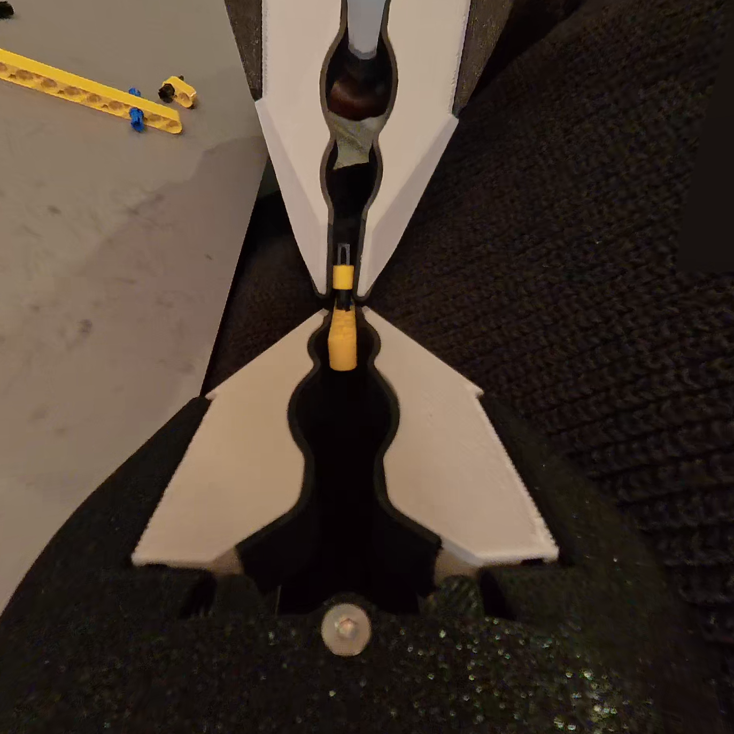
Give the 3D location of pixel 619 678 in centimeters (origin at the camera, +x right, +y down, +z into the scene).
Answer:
(2.9, 3.7, 5.3)

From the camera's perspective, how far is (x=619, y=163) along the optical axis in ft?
0.416

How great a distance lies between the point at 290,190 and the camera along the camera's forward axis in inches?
5.41

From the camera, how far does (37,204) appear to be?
0.145m

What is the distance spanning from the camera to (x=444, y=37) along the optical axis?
0.427 feet

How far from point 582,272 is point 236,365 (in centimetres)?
11.4

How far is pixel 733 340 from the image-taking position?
0.296ft

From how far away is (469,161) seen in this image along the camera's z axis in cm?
16.7

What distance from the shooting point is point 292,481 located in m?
0.075

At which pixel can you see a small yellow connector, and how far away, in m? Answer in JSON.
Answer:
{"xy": [343, 276], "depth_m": 0.142}

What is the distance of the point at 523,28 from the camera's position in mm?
226

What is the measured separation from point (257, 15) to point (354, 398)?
122 millimetres

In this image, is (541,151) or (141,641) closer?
(141,641)

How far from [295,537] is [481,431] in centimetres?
4.1

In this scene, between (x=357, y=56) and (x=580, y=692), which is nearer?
(x=580, y=692)

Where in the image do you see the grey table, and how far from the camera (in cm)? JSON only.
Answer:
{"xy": [2, 286], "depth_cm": 12.6}

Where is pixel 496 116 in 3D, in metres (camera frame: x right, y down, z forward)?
(0.051, -0.099, 0.169)

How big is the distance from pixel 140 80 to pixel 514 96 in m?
0.178
